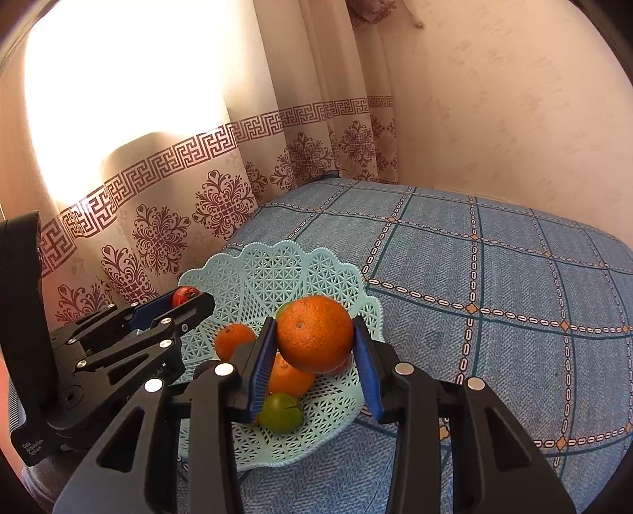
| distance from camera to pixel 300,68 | 43.1cm |
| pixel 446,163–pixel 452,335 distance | 93.5cm |
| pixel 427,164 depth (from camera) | 92.0cm |
